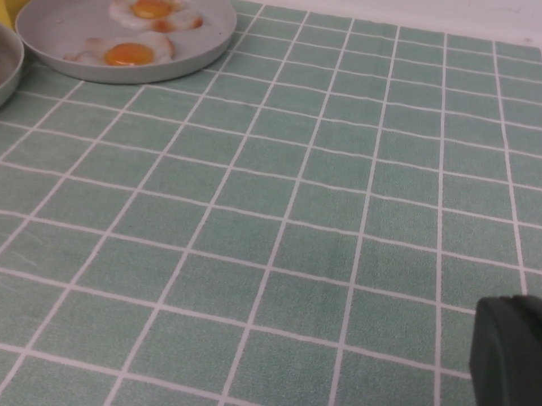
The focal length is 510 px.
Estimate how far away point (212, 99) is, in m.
0.413
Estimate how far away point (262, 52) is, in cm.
47.7
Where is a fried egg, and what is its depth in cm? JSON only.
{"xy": [163, 21], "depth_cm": 48.9}
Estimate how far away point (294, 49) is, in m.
0.486
